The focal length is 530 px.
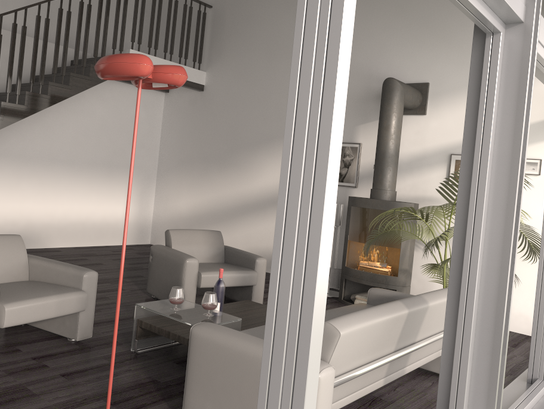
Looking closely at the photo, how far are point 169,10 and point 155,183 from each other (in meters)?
2.97

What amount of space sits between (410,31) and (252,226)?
11.5ft

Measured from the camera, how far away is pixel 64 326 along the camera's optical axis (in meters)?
3.96

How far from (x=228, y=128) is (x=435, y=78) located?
337 centimetres

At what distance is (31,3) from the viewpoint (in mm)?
8300

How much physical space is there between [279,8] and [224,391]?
250 inches

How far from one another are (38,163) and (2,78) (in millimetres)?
1263

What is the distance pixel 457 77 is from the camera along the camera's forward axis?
19.8 feet

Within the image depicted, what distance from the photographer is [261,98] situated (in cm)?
788

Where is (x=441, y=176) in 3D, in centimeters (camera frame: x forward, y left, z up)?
(614, -197, 33)

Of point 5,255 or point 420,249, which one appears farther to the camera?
point 420,249

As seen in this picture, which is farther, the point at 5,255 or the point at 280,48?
the point at 280,48

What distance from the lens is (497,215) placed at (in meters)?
2.61

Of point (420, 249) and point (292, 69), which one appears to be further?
point (420, 249)

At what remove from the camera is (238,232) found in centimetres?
810

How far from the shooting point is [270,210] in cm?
771

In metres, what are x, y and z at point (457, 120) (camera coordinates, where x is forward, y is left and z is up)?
(6.03, -2.13, 0.96)

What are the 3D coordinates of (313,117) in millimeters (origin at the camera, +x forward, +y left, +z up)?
(1373, -109, 227)

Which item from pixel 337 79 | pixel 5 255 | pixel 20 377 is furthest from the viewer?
pixel 5 255

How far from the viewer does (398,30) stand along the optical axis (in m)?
6.51

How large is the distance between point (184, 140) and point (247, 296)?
4169mm

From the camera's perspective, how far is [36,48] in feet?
21.2

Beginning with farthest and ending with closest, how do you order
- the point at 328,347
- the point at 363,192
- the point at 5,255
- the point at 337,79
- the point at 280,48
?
1. the point at 280,48
2. the point at 363,192
3. the point at 5,255
4. the point at 328,347
5. the point at 337,79
